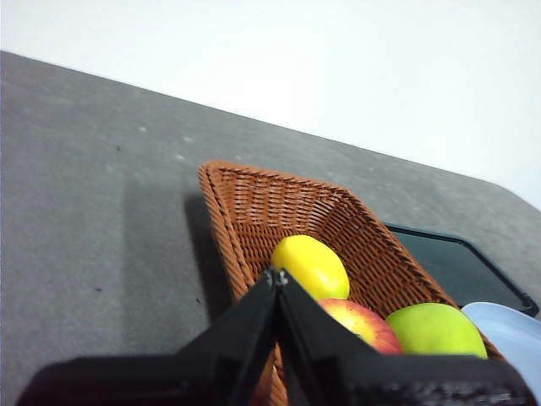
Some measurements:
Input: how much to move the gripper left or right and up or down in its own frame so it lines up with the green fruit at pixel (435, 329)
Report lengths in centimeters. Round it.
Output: 10 centimeters right and 9 centimeters down.
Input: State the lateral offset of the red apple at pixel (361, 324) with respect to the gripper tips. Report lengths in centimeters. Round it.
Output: 5 centimeters right.
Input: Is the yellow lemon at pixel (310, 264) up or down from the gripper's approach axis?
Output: Down.
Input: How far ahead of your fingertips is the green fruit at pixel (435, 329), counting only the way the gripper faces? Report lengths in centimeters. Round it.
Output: 10 centimeters.
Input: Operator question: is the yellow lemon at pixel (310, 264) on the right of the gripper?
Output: Yes.
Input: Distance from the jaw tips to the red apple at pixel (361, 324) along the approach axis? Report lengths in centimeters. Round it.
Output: 9 centimeters.
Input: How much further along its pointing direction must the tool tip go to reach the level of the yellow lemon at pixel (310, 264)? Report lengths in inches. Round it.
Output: 6 inches.
